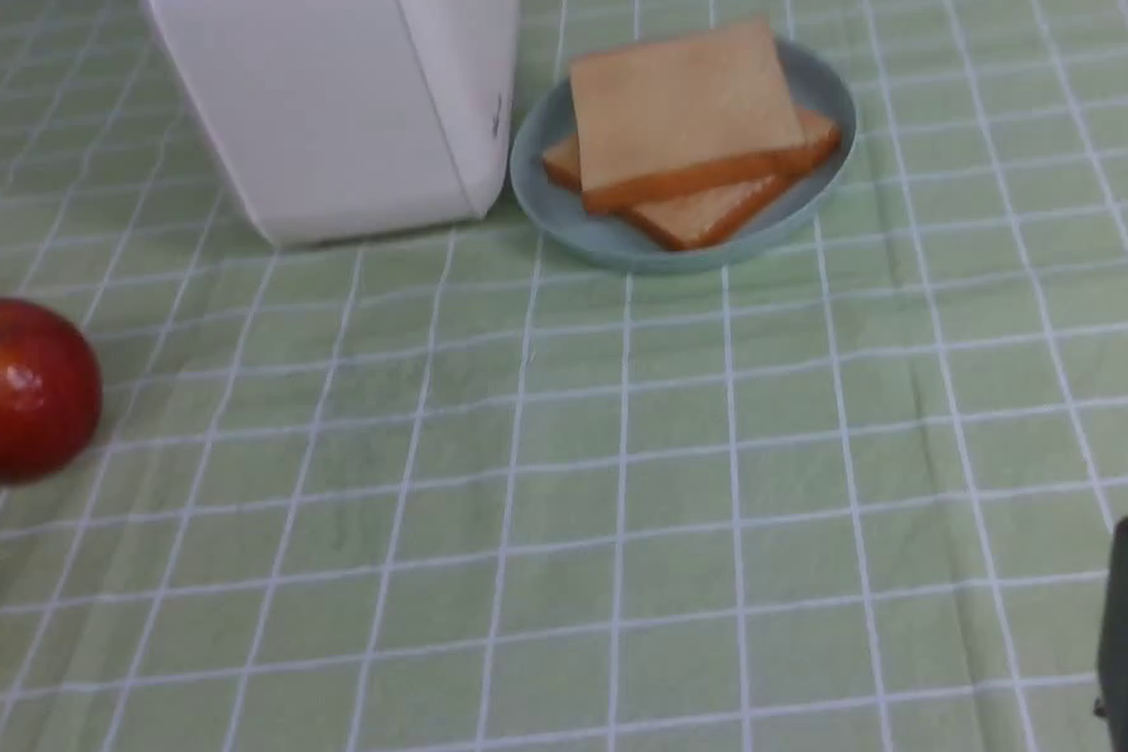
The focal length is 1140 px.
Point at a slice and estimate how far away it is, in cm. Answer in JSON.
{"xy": [684, 101], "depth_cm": 61.1}
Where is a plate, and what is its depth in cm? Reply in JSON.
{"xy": [593, 236], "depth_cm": 59.3}
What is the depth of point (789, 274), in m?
0.562
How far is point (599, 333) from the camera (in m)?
0.552
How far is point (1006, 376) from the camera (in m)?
0.497
